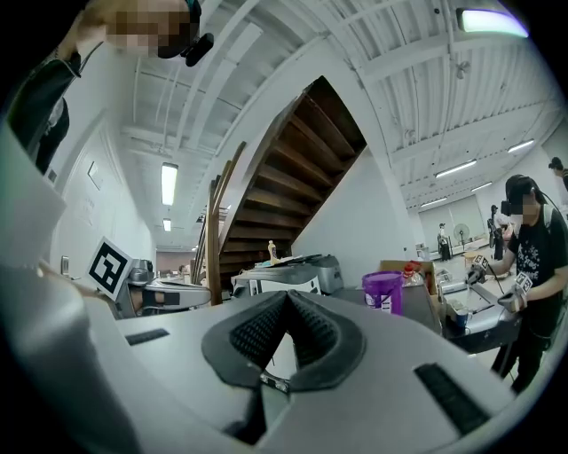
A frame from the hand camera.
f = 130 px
I'm trying to figure out how much farther back the spot at (x=210, y=213) is than the spot at (x=289, y=104). Any idea? Use m. approximately 0.798 m
Which has the lower depth value, the spot at (x=185, y=121) or the bucket at pixel (x=383, y=290)? the bucket at pixel (x=383, y=290)
Can you tell how far the spot at (x=211, y=234) is from the camera? Use m. approximately 1.659 m
Which is nearer to us in this shot, the spot at (x=204, y=298) or the spot at (x=214, y=296)? the spot at (x=204, y=298)
Give me the depth of the spot at (x=244, y=229). Use m. approximately 1.748 m
